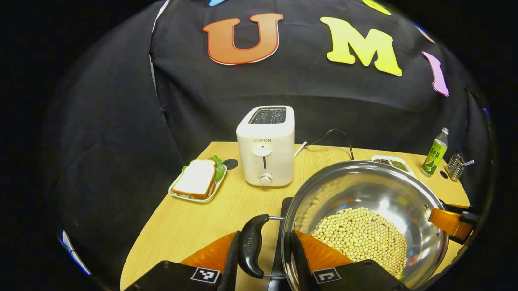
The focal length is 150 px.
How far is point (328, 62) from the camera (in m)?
0.404
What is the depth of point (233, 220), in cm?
27.4
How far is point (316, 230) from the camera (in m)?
0.197
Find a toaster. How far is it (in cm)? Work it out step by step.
Position in the image: (266, 145)
Opposite edges: (238, 146), (294, 146)
Apparent size = 294 - 238 = 56 px
Physical size ≈ 10.7 cm
Depth = focal length · physical size / apparent size = 150 · 10.7 / 56 = 28.7 cm
